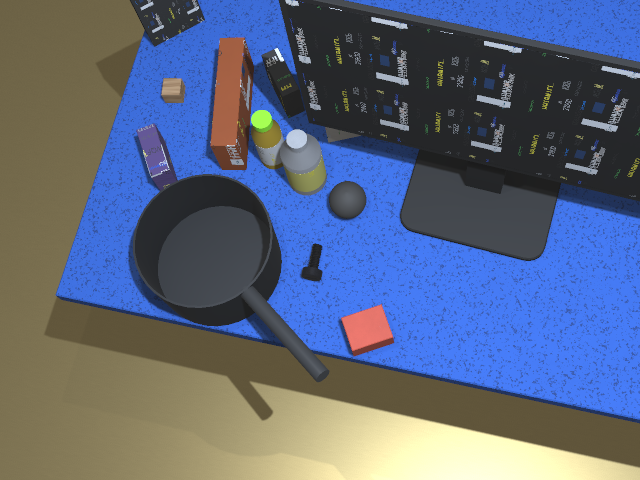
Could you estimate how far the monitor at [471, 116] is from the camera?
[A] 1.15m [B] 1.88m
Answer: A
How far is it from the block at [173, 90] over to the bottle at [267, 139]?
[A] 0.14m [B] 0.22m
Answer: B
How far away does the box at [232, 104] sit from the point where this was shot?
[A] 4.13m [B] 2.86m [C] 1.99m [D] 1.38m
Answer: D
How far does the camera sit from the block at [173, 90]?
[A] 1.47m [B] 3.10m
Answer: A
